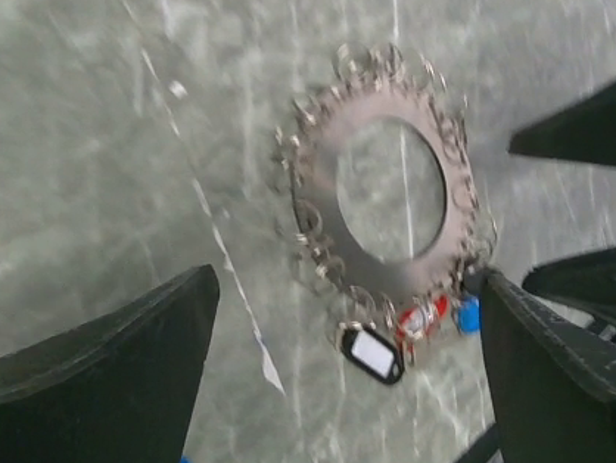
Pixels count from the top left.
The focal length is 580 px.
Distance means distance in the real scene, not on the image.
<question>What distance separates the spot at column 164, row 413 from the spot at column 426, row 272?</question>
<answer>around 251 millimeters</answer>
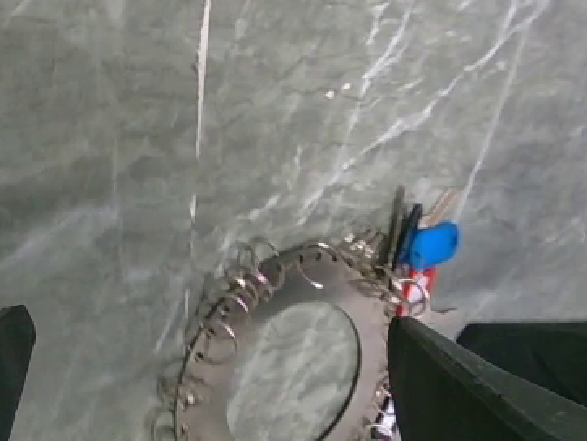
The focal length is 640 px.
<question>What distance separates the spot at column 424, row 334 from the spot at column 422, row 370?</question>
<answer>around 8 millimeters</answer>
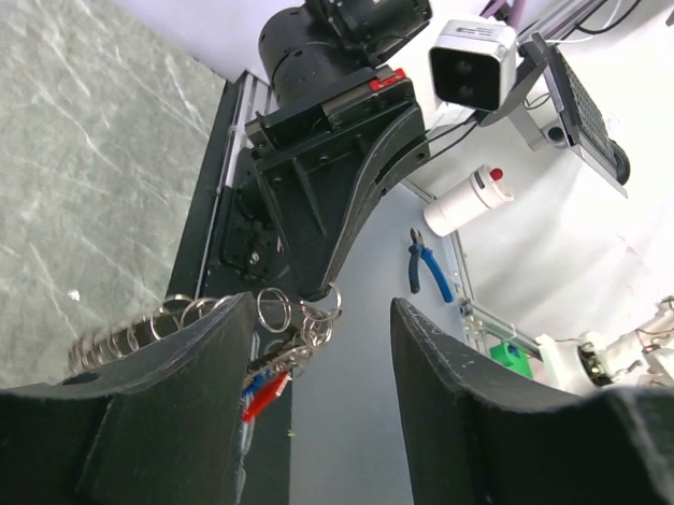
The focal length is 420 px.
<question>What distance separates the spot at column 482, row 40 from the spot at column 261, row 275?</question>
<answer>around 344 millimeters</answer>
